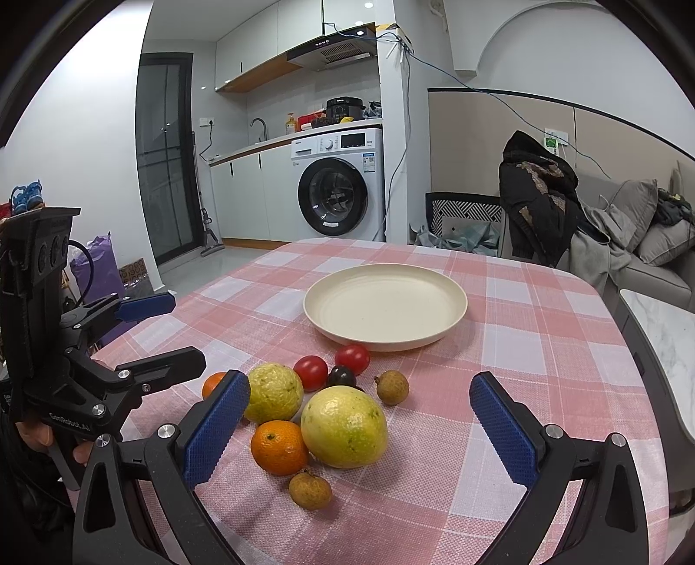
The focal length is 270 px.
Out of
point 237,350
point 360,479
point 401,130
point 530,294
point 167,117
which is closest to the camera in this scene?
point 360,479

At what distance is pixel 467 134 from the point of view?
169.1cm

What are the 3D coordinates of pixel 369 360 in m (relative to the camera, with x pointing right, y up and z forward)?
(0.008, -0.056, 0.239)

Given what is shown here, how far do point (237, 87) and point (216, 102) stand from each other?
0.942 ft

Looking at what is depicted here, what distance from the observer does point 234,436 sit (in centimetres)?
17.7

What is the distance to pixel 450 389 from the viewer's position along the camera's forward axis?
217 mm

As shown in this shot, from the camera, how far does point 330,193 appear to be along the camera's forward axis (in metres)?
1.717

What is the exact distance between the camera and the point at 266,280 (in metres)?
0.452

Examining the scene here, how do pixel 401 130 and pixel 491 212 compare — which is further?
pixel 491 212

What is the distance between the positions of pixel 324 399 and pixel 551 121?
242.2cm

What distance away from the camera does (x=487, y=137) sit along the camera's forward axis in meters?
1.635

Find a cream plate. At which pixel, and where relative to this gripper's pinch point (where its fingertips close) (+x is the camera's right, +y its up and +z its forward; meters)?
(385,304), offset (0.032, 0.030, 0.221)

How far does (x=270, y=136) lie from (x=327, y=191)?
1517mm

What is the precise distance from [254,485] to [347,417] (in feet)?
0.297

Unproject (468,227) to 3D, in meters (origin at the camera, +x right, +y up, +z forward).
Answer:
(0.868, 0.576, 1.960)

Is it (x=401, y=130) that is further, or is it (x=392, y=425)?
(x=401, y=130)

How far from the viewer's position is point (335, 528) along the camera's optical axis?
0.382 feet

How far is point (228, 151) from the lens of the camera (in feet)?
7.843
